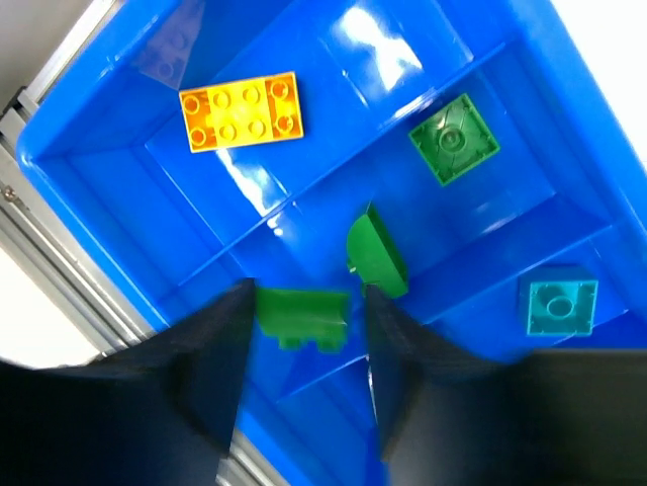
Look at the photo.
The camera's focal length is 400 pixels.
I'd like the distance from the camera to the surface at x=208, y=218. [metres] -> 0.249m.
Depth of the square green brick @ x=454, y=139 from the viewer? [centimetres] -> 19.0cm.
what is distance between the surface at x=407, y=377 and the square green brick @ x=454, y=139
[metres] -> 0.151m.
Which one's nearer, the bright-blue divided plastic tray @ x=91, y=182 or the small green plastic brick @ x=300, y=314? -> The small green plastic brick.
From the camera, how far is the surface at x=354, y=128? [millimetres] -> 217mm.
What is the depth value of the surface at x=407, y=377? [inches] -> 2.6in.
